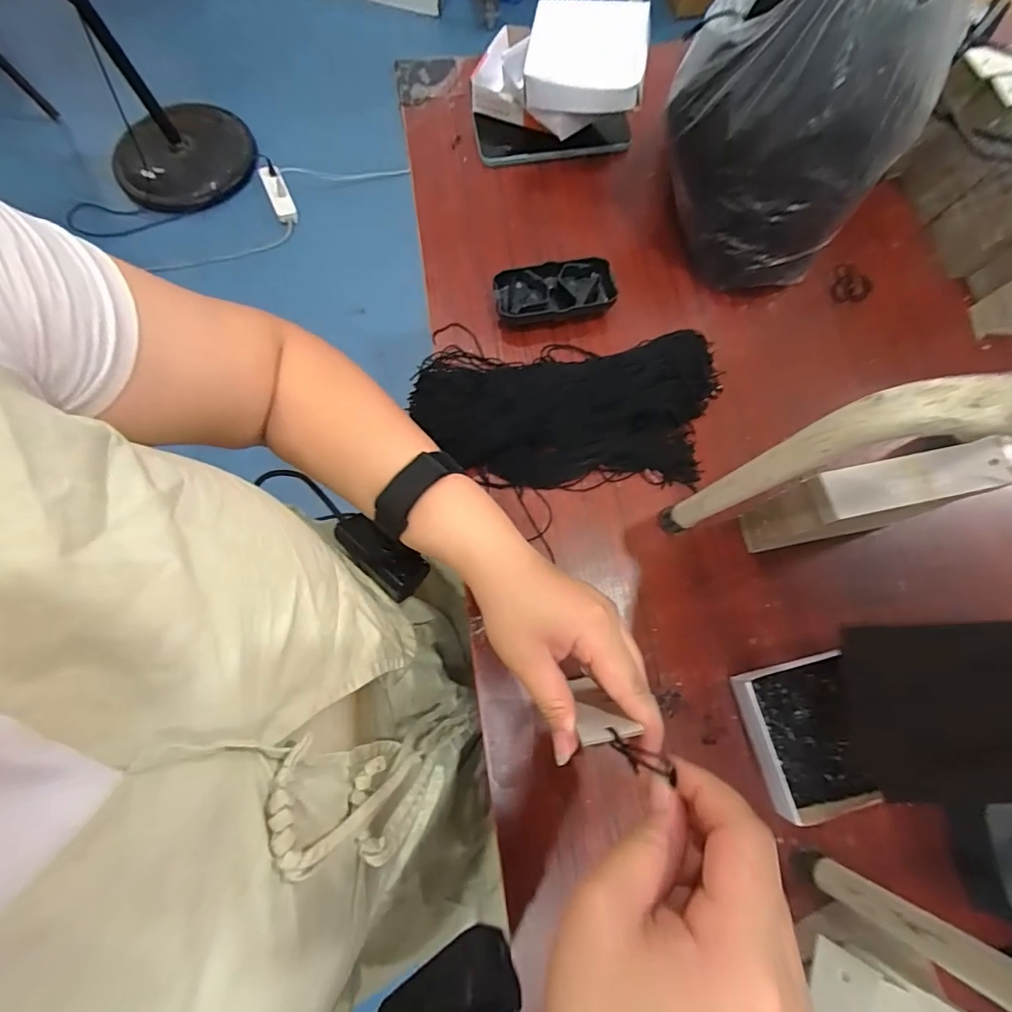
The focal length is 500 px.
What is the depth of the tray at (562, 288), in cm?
45.9
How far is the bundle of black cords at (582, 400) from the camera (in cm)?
42.7
